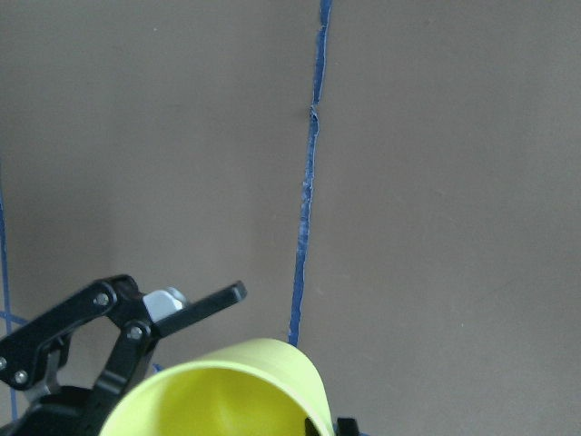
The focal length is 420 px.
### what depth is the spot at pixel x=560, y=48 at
278 millimetres.

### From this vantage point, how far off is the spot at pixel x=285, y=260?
382 millimetres.

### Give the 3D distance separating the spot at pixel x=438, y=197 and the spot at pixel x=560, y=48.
126 millimetres.

